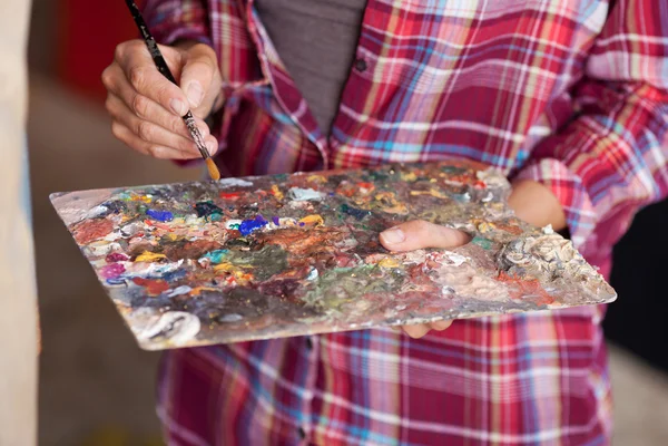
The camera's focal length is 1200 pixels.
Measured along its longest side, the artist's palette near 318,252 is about 366 millimeters.
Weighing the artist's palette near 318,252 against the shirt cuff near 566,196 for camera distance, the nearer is the artist's palette.
